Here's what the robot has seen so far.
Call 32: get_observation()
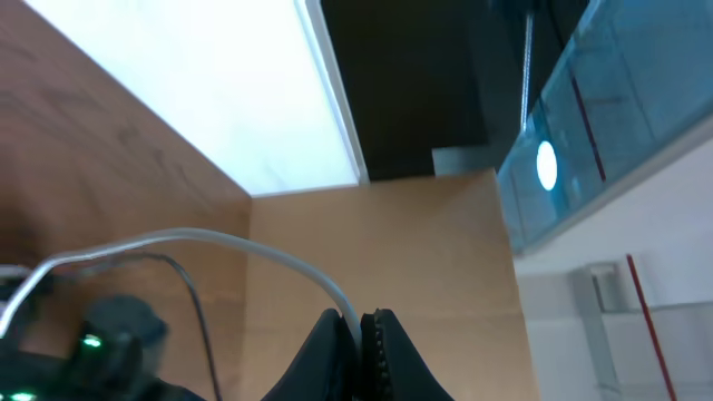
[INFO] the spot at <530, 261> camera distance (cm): 261.0
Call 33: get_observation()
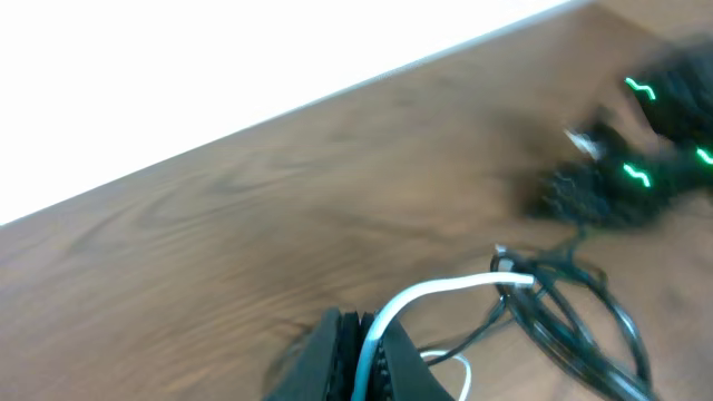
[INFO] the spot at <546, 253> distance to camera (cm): 45.6
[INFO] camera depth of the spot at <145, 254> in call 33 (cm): 47.7
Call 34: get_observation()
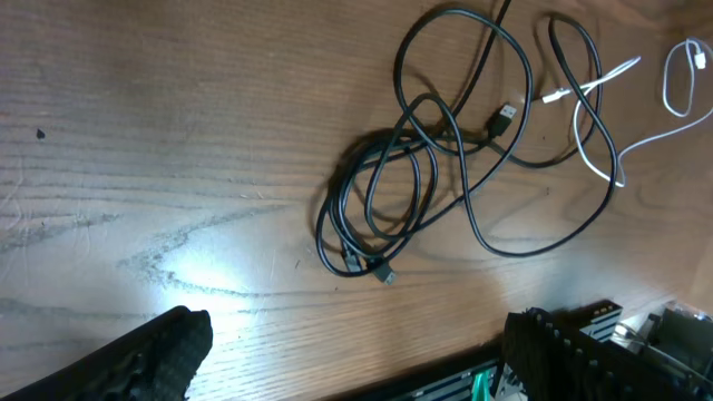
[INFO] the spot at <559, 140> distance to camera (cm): 39.0
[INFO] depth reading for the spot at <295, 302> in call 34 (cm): 28.9
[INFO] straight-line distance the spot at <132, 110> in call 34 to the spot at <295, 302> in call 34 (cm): 17.6
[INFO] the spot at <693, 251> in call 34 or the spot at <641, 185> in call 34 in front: spot at <641, 185> in call 34
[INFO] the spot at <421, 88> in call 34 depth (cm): 28.1
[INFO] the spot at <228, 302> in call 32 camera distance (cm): 96.4
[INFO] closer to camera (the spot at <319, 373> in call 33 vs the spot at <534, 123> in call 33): spot at <319, 373> in call 33
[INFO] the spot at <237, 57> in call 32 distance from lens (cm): 61.7
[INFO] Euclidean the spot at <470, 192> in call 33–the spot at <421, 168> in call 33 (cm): 7.9
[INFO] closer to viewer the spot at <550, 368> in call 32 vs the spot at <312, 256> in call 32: spot at <312, 256> in call 32
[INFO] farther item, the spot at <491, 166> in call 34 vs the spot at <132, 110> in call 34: spot at <491, 166> in call 34
